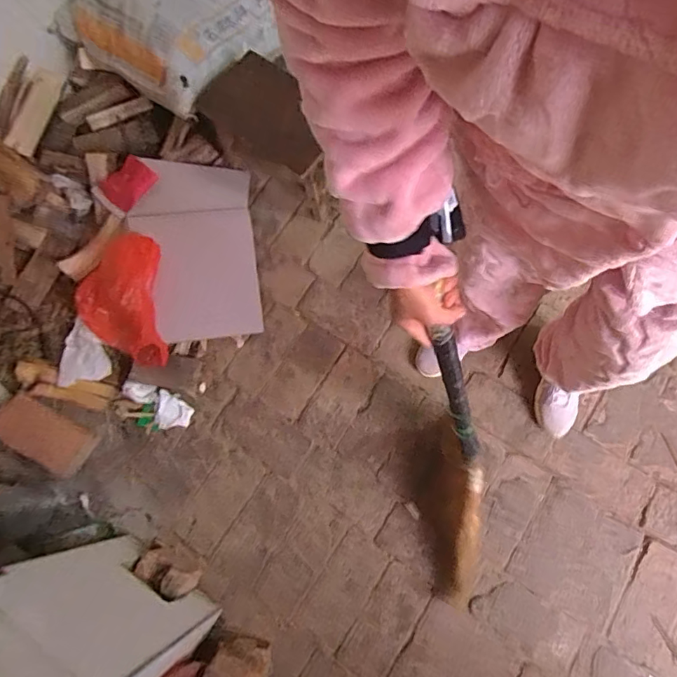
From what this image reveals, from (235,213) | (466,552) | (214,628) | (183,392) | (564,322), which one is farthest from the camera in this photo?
(235,213)

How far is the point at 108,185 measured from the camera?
1.251 meters

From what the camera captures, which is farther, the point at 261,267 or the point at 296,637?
the point at 261,267

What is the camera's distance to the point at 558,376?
932 millimetres

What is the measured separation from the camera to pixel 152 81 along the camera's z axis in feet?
3.946

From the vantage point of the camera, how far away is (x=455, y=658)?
1020mm

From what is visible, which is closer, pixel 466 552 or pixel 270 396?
pixel 466 552

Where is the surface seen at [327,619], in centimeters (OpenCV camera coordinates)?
(-2.0, 60.7, 106.6)

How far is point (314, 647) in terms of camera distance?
104.9 cm

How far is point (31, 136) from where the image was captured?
4.311 feet

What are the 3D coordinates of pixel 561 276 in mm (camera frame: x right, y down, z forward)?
(210, -59, 440)

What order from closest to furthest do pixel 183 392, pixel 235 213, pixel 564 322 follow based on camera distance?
pixel 564 322, pixel 183 392, pixel 235 213

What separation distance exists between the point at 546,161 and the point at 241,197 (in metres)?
1.259

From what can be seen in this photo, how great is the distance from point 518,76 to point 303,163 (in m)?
0.998

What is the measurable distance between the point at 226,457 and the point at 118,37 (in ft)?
3.377

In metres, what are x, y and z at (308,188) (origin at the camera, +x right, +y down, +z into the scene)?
(-0.068, -0.355, 1.147)

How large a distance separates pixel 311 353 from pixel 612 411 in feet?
2.426

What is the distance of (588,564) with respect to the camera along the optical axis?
1033 millimetres

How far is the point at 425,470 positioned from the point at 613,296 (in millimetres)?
681

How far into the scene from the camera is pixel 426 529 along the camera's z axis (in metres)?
1.067

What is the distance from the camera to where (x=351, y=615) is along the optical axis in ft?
3.501

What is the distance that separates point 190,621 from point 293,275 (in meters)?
0.827

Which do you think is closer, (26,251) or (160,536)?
(160,536)
